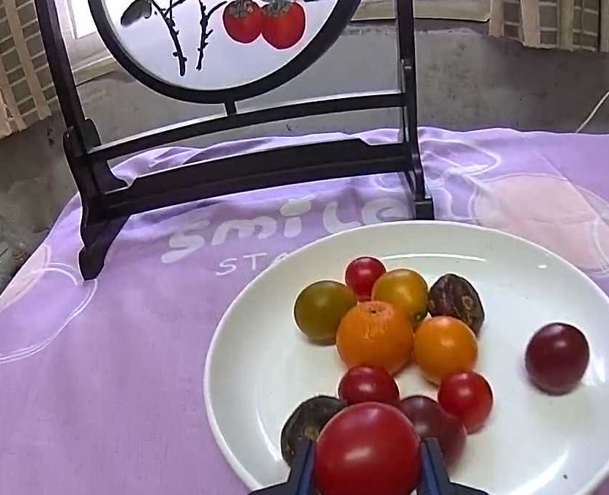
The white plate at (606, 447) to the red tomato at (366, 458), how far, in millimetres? Approximately 153 mm.
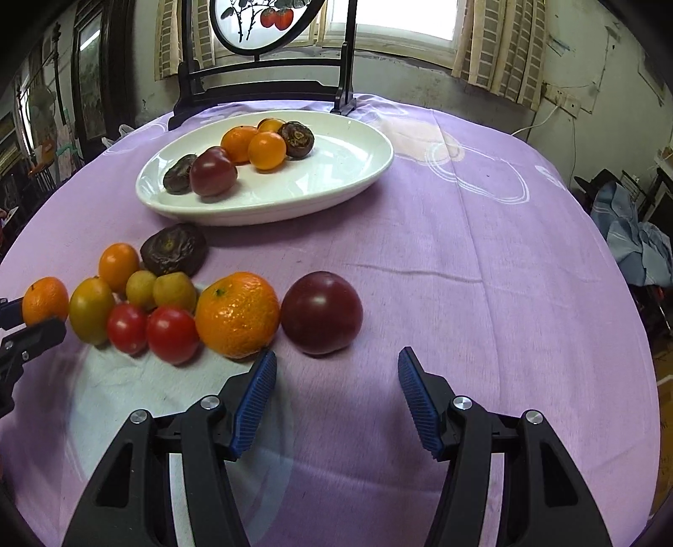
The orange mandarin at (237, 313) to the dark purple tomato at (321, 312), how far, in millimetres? Approximately 36 mm.
